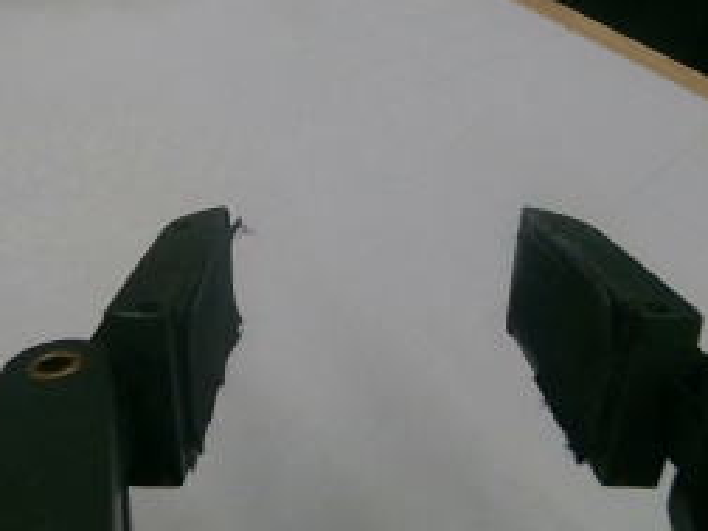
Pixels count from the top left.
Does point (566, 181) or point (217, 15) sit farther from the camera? point (217, 15)
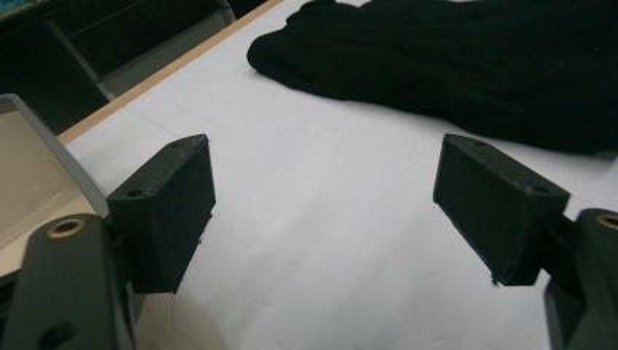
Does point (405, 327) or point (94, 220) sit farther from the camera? point (405, 327)
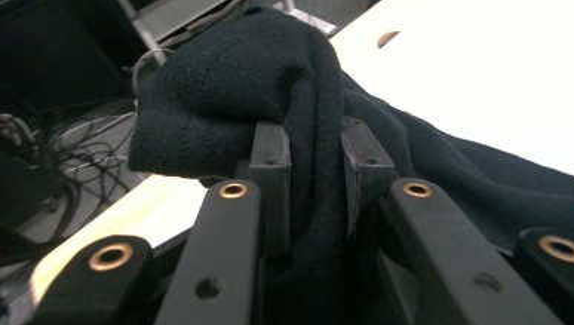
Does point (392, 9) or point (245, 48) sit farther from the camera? point (392, 9)
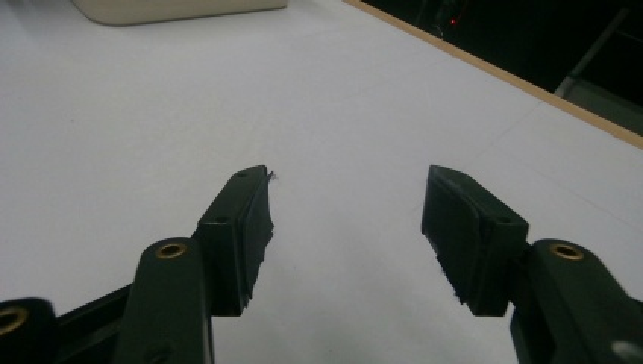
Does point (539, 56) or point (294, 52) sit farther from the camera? point (539, 56)
